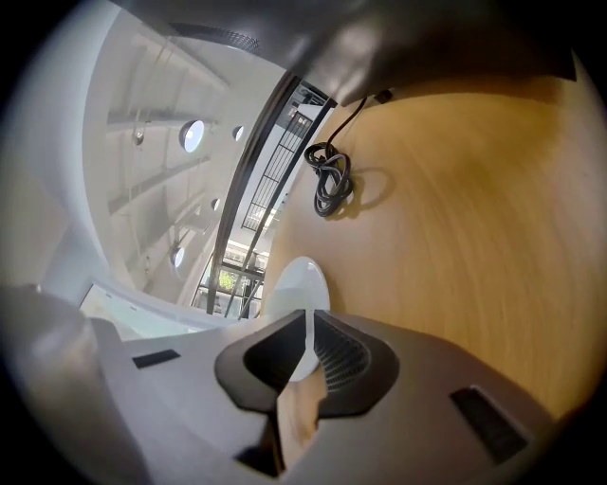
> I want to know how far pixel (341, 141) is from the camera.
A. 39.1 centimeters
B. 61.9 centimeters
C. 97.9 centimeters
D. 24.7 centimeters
D. 24.7 centimeters
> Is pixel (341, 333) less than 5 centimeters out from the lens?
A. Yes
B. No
B. No
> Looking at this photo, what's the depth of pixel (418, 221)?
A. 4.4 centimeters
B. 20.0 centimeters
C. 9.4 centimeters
C. 9.4 centimeters
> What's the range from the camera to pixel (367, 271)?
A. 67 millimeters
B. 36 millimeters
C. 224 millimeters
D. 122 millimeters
D. 122 millimeters
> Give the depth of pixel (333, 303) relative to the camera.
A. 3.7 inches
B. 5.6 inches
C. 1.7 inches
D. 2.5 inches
B. 5.6 inches
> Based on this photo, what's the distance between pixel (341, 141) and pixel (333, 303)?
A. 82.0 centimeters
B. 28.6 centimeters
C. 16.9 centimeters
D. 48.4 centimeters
B. 28.6 centimeters
